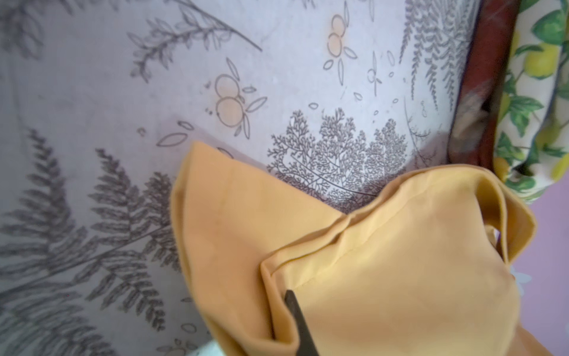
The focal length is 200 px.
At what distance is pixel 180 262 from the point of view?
0.231 feet

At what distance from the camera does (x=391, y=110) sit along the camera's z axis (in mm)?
129

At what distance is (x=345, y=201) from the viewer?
0.120 m

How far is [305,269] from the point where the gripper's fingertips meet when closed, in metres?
0.020

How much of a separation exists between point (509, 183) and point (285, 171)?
0.179 metres

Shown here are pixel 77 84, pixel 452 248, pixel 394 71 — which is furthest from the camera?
pixel 452 248

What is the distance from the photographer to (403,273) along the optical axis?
13.0cm

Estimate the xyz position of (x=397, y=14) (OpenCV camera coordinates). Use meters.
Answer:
(0.070, -0.093, 0.115)

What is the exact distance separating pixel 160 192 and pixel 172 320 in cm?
4.7

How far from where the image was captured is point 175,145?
0.066 metres

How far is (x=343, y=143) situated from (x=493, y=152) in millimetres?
146

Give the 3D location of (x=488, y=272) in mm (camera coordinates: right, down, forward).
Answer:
(168, 63, 157)

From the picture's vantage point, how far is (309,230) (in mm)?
100

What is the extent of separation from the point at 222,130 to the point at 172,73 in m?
0.022

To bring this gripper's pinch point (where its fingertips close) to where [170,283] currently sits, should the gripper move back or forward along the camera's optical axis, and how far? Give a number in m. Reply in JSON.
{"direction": "back", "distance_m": 0.021}

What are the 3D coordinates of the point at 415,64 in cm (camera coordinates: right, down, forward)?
(9.3, -7.7, 13.4)

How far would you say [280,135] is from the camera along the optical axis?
0.087m

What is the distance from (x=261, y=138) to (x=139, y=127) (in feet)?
0.137

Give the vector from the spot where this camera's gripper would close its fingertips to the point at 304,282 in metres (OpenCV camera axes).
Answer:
(0.015, -0.006, 0.007)

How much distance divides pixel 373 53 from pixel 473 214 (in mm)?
151

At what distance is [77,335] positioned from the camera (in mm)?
61

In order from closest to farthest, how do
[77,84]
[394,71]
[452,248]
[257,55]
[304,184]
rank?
[77,84] → [257,55] → [304,184] → [394,71] → [452,248]

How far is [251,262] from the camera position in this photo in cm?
8.4

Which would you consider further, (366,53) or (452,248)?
(452,248)

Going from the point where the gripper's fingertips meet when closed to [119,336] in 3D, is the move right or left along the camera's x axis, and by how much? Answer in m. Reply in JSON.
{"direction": "left", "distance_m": 0.053}

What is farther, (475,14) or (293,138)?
(475,14)
